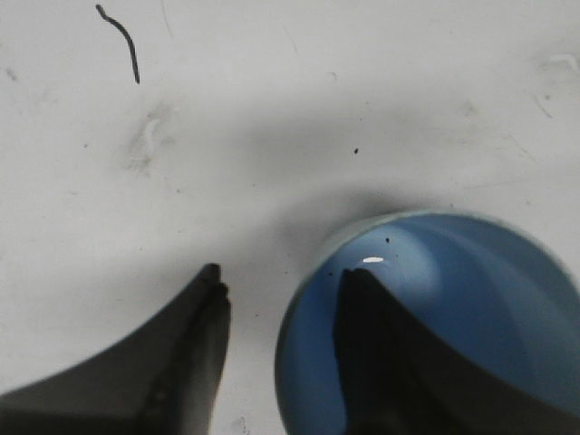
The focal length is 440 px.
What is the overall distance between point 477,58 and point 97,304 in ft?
0.612

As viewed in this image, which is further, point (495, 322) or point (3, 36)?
point (3, 36)

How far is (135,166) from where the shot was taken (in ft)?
0.605

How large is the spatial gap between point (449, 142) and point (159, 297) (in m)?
0.136

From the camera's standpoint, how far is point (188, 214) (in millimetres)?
185

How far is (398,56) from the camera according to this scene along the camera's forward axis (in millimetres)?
183

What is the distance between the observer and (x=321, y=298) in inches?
7.11

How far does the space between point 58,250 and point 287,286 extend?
96mm

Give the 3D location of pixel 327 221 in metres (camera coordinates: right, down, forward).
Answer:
(0.015, 0.010, 0.185)

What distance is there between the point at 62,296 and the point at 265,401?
9.5 cm

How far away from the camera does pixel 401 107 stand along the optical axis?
0.602 ft

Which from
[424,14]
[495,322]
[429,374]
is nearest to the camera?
[429,374]

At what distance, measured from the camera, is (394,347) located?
0.088m

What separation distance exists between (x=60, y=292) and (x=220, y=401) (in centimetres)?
8.1

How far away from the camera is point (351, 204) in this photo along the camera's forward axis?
0.185 meters

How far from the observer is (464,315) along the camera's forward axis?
0.543 feet

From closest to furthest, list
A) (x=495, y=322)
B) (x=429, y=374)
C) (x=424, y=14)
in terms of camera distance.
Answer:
(x=429, y=374), (x=495, y=322), (x=424, y=14)

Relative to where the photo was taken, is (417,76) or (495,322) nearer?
(495,322)

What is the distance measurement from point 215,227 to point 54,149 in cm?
7.3

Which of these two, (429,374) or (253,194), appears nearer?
(429,374)

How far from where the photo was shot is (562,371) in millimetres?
142

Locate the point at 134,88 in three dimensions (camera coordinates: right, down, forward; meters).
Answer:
(-0.064, -0.045, 0.184)

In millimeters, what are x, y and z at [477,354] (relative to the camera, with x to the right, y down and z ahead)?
(65, 55, 157)
